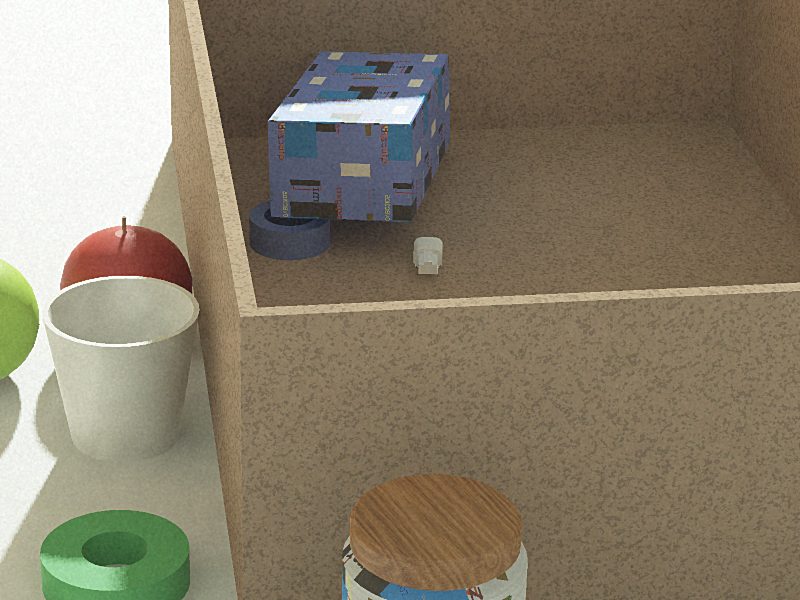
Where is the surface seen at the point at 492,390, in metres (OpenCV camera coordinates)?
(0.042, 0.041, 1.070)

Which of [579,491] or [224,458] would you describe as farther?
[224,458]

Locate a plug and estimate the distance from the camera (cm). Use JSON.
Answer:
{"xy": [428, 254], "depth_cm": 145.1}

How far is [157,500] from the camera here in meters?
1.22

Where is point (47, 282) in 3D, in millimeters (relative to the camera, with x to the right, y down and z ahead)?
(-213, -11, 1442)

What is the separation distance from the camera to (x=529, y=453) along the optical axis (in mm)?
1088

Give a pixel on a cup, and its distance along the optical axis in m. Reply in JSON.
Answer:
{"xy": [122, 380], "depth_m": 1.222}

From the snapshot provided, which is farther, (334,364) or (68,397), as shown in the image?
(68,397)

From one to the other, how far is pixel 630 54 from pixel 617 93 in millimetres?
30

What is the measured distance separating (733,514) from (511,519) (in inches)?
6.27

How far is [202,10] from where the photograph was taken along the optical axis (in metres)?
1.59

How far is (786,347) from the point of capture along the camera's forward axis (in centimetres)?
108.2

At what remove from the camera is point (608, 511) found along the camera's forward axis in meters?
1.11

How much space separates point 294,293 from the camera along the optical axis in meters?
1.43

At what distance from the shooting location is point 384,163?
4.741 ft

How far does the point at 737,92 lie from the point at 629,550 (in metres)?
0.61

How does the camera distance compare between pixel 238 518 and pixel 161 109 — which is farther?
pixel 161 109

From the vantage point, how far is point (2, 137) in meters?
1.64

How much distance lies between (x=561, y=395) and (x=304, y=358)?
119 millimetres
